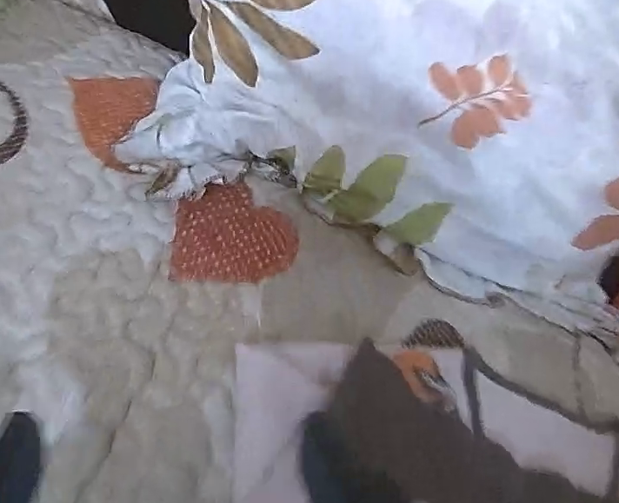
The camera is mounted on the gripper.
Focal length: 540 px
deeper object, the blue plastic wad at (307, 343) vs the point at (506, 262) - Not visible.
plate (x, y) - Can't see any plate.
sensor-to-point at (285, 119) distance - 35.2 cm.
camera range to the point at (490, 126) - 34.3 cm.
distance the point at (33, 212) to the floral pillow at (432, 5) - 29.2 cm.
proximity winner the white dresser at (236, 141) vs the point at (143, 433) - No white dresser in this image.
